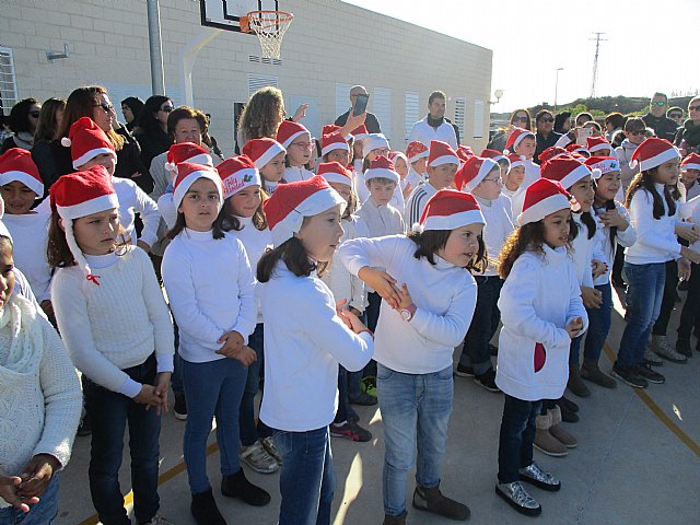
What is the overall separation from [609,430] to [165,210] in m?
3.73

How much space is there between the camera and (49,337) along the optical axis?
190 cm

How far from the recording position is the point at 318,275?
2.46 m

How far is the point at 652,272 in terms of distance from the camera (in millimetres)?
4449

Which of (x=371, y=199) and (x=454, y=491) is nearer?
(x=454, y=491)

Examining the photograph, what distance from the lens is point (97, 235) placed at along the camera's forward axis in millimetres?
2406

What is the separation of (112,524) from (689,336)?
542cm

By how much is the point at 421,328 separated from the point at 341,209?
0.68 metres

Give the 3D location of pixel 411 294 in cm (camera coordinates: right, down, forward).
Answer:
(32, 17, 266)

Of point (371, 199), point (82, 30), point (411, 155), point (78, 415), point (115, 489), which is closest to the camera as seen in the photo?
point (78, 415)

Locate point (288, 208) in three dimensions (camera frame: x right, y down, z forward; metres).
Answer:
(-0.27, -0.24, 2.24)

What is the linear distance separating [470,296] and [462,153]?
13.2ft

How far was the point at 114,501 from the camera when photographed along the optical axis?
251 cm

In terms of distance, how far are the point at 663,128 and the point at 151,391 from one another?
32.8ft

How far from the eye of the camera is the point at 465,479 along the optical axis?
3.23 m

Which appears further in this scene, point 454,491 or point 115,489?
point 454,491

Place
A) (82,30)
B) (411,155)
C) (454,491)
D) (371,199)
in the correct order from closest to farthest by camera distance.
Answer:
(454,491)
(371,199)
(411,155)
(82,30)

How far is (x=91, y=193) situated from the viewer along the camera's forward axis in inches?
93.6

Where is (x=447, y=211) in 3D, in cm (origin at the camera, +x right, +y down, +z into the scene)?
(50, -26, 258)

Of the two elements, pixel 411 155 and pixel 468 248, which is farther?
pixel 411 155

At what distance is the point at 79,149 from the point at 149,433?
2.06 metres

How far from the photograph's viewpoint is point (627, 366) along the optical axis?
4629 millimetres

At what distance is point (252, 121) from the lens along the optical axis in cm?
467
